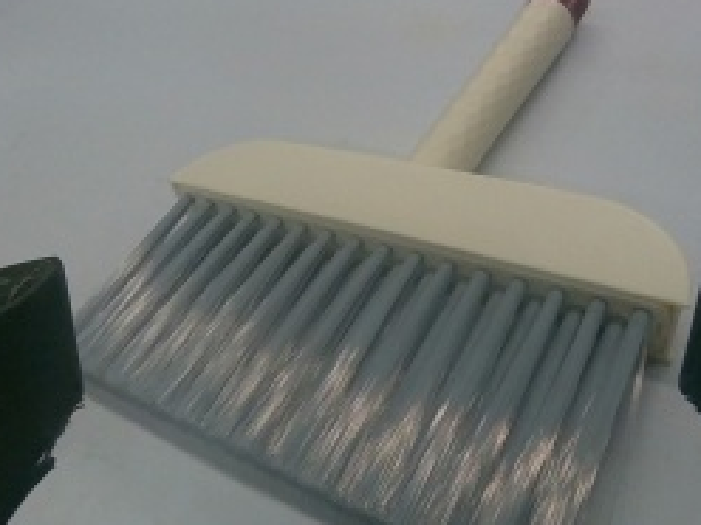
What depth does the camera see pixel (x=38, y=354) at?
76 millimeters
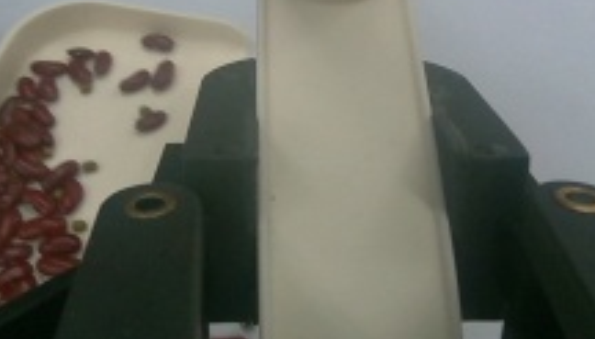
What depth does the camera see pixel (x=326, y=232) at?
79 millimeters
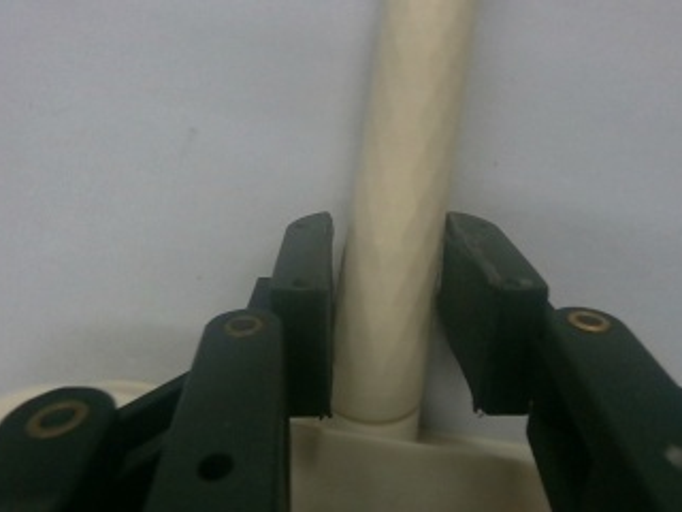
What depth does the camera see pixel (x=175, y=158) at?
121 millimeters
